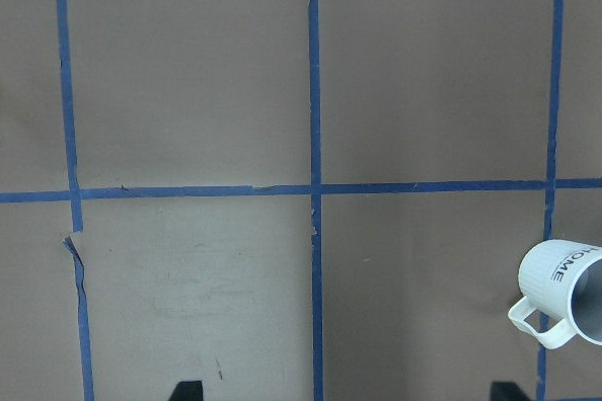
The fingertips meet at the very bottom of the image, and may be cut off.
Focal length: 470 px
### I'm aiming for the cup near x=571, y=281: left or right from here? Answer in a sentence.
It's right for the cup near x=571, y=281.

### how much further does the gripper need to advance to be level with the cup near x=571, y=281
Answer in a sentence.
It's 23.9 centimetres.

